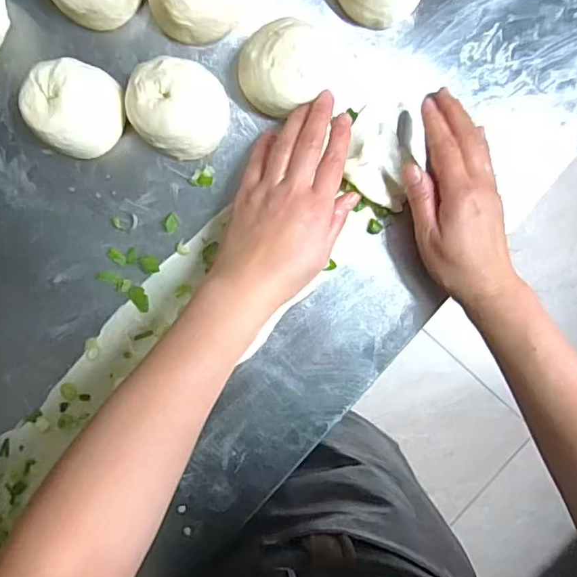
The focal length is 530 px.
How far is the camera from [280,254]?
1.232 feet

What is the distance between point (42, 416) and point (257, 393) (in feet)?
0.597

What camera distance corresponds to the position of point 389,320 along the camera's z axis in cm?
45.7

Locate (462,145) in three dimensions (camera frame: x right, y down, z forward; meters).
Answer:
(0.132, -0.109, 0.408)

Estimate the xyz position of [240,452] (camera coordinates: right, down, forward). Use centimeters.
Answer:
(-4.2, 14.2, 45.5)

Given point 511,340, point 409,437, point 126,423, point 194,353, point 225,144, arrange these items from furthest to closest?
point 409,437, point 225,144, point 511,340, point 194,353, point 126,423

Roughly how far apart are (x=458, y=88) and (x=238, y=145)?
0.193m

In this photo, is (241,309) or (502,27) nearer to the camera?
(241,309)

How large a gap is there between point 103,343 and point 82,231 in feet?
0.310

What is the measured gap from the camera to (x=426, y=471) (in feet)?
4.582

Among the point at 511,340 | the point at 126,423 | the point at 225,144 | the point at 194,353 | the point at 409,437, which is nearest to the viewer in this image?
the point at 126,423

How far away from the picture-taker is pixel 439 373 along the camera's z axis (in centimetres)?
130.6

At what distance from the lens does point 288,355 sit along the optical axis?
0.450 m

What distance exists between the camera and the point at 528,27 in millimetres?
450

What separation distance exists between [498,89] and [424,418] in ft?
3.449

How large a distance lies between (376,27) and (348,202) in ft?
0.487

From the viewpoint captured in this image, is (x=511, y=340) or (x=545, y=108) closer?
(x=511, y=340)

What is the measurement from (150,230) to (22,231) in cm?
10.5

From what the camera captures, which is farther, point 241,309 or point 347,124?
point 347,124

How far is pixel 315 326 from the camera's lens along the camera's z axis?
45.1 cm

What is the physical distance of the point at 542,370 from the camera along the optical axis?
14.86 inches

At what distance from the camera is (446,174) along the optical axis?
40.1 cm

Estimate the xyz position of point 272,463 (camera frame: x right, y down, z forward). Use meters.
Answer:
(-0.015, 0.153, 0.459)
